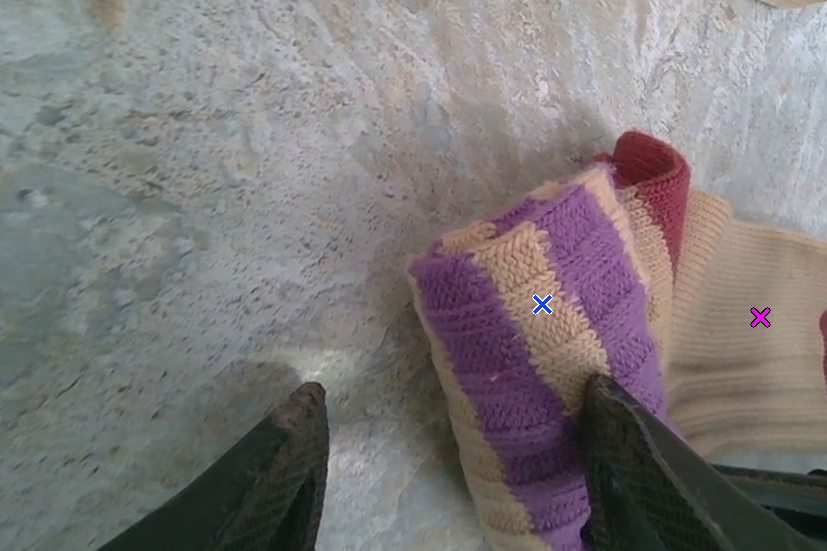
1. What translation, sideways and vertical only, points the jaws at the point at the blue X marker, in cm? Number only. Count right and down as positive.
(1.4, -2.1)
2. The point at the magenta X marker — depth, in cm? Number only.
16.9
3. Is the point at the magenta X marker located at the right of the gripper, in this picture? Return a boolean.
true
